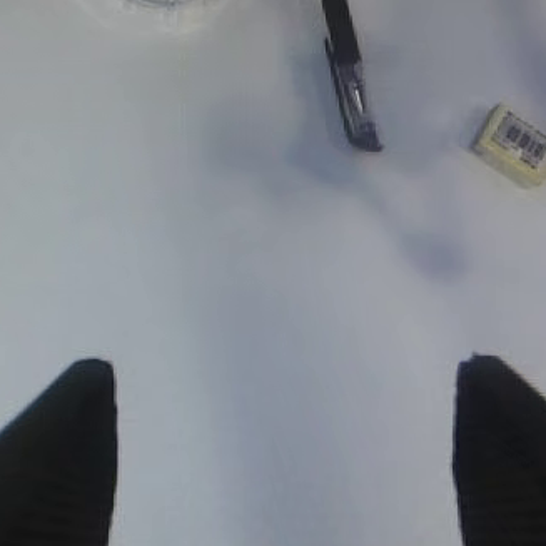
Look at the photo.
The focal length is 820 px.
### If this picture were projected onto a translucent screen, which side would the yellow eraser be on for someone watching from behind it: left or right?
left

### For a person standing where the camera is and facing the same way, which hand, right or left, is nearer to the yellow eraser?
right

